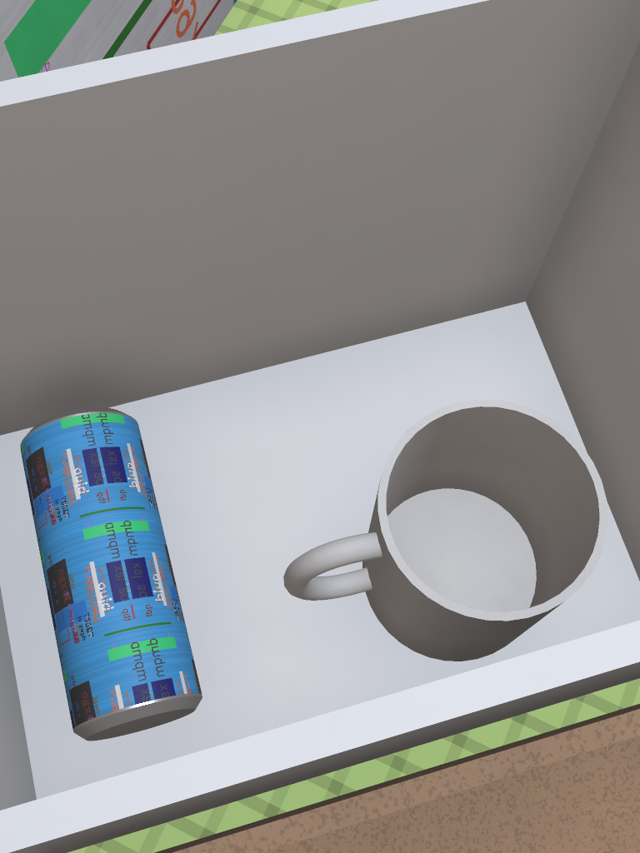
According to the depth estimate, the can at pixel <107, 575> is 38.9cm from the camera.
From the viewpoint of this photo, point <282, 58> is 28.5cm away.
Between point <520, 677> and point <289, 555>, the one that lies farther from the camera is point <289, 555>.
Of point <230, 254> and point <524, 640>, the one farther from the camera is point <524, 640>.
